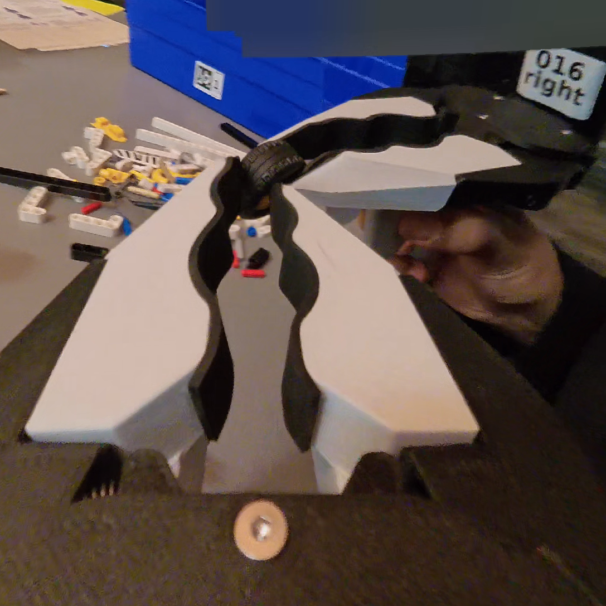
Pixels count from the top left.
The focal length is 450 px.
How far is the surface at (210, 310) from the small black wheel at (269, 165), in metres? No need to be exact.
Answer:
0.07 m.
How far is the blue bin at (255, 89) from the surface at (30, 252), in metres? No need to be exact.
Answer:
0.28 m.
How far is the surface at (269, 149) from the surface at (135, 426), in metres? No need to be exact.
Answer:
0.11 m.
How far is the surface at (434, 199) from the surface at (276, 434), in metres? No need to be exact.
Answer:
0.13 m.
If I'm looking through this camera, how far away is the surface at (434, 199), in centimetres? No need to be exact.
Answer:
17 cm.
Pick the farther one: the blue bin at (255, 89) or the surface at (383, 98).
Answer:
The blue bin at (255, 89).
